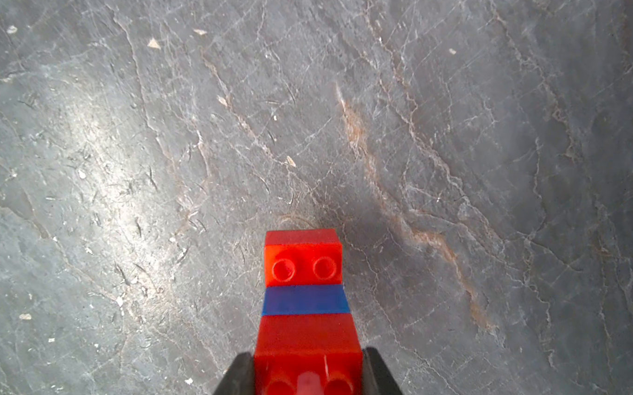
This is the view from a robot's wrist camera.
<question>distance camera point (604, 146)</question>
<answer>about 19.2 cm</answer>
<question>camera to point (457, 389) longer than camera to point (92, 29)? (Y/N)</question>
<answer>Y</answer>
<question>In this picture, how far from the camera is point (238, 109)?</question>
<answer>about 16.6 cm</answer>
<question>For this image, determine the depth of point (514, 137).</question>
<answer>about 18.5 cm</answer>
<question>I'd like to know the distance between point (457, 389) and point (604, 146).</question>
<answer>about 17.1 cm</answer>
